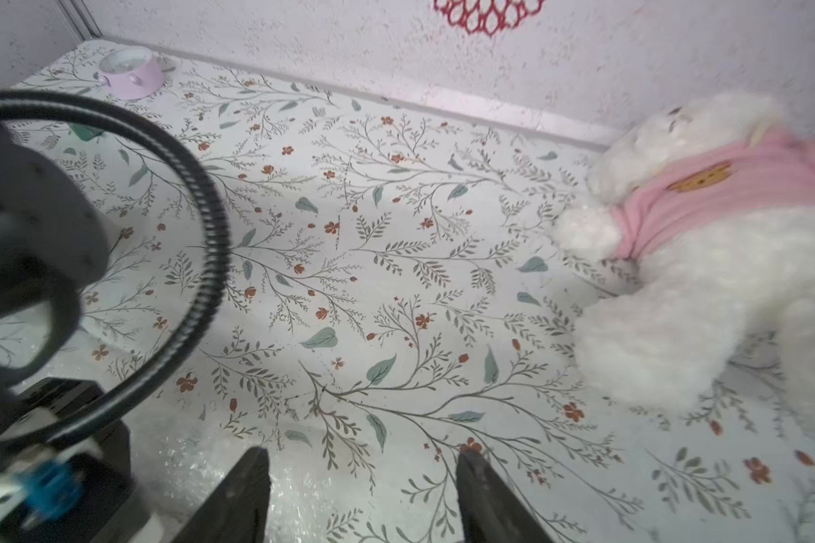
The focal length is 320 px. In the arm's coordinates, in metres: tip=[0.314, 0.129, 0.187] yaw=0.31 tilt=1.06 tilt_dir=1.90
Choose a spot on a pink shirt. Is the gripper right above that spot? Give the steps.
Pink shirt: pixel (729, 198)
Spot straight below the gripper: (372, 498)
Offset right in the image ≈ 0.291 m
Offset up in the image ≈ 0.189 m
Image right, in the arm's axes = (cos(yaw), sin(yaw)) = (cos(0.31), sin(0.31)) = (0.952, 0.305)
Image up, in the arm's axes = (-sin(yaw), cos(yaw)) = (-0.305, 0.952)
Move = offset right × image right + offset up × image up = 0.291 × (0.952, 0.305) + 0.189 × (-0.305, 0.952) = (0.219, 0.269) m
Goal = tip + move = (0.314, 0.129) + (0.219, 0.269) = (0.533, 0.398) m
Length of the move = √(0.219² + 0.269²) = 0.347 m
Lined up (within 0.02 m)? 0.347 ≥ 0.02, so no
